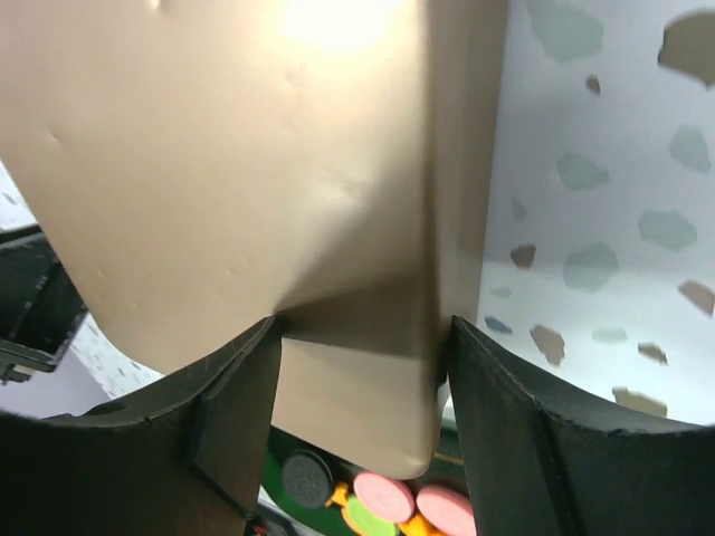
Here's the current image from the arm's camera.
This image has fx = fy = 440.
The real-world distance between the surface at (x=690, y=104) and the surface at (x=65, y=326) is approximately 10.7 inches.
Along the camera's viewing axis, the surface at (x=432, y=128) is 3.6 inches out.
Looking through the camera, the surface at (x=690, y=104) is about 4.3 inches away.
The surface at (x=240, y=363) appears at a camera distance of 4.0 inches.
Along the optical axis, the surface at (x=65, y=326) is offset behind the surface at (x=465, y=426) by 4.0 inches.
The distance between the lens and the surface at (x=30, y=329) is 8.4 inches.
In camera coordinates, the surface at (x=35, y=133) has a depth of 6.2 inches.
